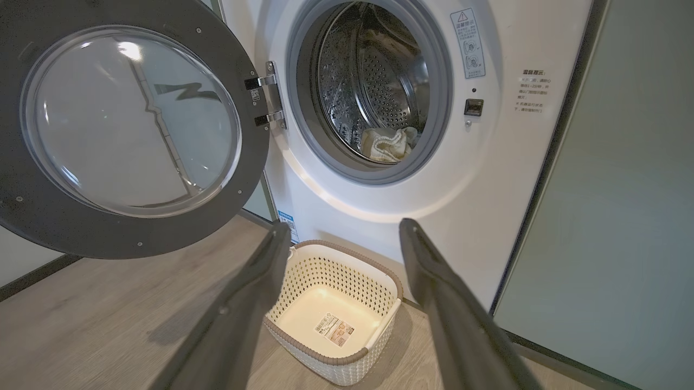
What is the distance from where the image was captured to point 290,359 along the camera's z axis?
21.45 inches

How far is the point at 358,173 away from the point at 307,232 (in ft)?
0.95

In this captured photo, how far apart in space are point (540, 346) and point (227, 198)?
653mm

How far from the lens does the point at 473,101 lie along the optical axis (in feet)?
1.12

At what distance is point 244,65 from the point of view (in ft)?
1.58

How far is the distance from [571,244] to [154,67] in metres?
0.64

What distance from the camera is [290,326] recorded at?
2.002 ft

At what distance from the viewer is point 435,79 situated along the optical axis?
35.3 centimetres

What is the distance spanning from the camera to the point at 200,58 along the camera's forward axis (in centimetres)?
42.4

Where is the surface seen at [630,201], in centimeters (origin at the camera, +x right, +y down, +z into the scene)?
(32.1, 0.9, 27.9)

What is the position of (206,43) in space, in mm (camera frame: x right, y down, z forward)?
(-221, -243, 423)

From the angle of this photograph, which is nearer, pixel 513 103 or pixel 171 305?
pixel 513 103

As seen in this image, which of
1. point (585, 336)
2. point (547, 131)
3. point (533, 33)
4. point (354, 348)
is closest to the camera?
point (533, 33)

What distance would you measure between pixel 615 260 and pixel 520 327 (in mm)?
213

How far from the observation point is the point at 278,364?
54.1cm

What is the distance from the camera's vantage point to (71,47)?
31.9cm

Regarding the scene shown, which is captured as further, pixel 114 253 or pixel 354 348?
pixel 354 348

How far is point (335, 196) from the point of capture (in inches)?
23.98

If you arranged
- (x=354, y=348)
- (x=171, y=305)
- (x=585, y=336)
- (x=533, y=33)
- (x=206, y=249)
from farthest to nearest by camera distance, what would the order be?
1. (x=206, y=249)
2. (x=171, y=305)
3. (x=354, y=348)
4. (x=585, y=336)
5. (x=533, y=33)

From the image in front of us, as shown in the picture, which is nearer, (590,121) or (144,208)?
(590,121)

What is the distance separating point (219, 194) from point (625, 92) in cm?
60.2

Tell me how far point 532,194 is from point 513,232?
7.0cm

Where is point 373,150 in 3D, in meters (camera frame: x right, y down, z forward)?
(0.069, -0.099, 0.612)
